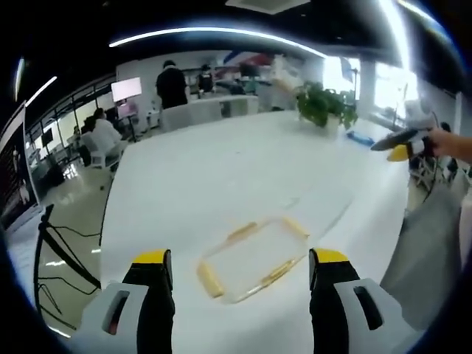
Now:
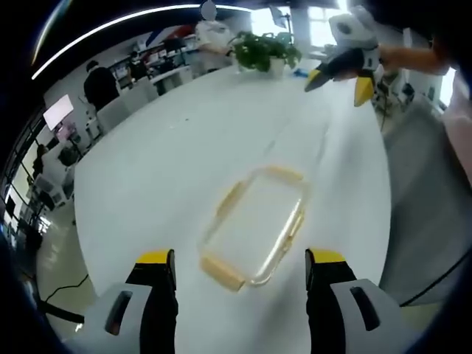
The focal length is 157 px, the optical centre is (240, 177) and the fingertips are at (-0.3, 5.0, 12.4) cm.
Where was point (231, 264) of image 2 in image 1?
[219, 277]
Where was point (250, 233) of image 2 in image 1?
[245, 262]
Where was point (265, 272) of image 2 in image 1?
[242, 293]
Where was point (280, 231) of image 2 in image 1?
[267, 270]
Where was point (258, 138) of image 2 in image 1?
[288, 191]
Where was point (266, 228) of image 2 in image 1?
[258, 264]
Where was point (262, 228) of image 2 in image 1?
[255, 262]
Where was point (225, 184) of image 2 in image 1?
[244, 219]
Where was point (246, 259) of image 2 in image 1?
[232, 279]
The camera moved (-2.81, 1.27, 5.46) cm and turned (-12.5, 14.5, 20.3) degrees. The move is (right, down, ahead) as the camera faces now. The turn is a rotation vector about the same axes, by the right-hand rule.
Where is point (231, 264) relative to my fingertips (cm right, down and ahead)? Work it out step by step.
In image 1: (219, 277)
Lens distortion: too large to triangulate
Depth by eye ~ 18.3 cm
Right of the camera ~ -1.3 cm
Down from the camera ~ 11.4 cm
From the fingertips = (right, down, depth) - fingertips = (-1.3, 11.4, 18.3) - (-0.3, 5.0, 12.4) = (-1.0, 6.4, 5.9) cm
Between the fingers? no
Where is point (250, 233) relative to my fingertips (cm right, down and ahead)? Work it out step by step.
In image 1: (245, 262)
Lens distortion: too large to triangulate
Depth by eye ~ 20.9 cm
Right of the camera ~ 1.3 cm
Down from the camera ~ 7.9 cm
From the fingertips = (right, down, depth) - fingertips = (1.3, 7.9, 20.9) - (-0.3, 5.0, 12.4) = (1.6, 2.9, 8.5) cm
Between the fingers? no
